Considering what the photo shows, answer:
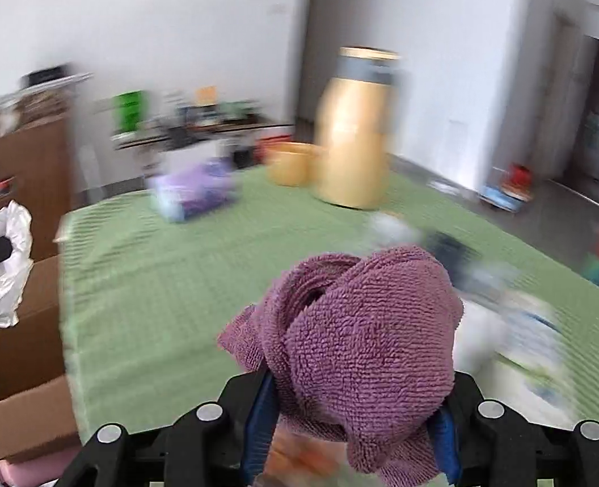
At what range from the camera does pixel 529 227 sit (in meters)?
2.429

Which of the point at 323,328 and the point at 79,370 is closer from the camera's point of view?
the point at 323,328

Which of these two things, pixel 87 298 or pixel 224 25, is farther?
pixel 224 25

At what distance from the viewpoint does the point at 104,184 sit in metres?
2.349

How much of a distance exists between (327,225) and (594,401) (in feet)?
1.673

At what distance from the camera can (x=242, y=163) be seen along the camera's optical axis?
1860mm

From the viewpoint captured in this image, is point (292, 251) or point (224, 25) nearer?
point (292, 251)

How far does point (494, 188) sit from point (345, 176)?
101.82 inches

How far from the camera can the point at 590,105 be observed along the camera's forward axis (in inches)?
121.65

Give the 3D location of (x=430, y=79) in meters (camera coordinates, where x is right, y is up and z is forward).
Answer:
(1.145, 1.512, 2.782)

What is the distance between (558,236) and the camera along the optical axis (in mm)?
2366

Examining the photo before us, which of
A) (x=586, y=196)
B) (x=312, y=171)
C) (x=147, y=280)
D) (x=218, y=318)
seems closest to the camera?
(x=218, y=318)

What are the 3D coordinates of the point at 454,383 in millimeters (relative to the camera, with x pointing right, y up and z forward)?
(38, -36, 78)

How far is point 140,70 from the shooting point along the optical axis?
2.096m

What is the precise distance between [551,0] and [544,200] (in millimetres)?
2160

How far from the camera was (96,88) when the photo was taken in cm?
196.8

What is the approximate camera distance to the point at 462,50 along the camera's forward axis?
7.936 feet

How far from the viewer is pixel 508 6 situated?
1.919 meters

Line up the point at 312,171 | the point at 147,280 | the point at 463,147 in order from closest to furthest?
the point at 147,280 < the point at 312,171 < the point at 463,147

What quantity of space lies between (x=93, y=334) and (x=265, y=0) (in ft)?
9.252

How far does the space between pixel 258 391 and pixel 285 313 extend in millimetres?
23

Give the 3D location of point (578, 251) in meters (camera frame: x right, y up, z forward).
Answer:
(2.229, -0.049, 2.162)

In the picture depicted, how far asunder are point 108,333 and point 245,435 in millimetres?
379
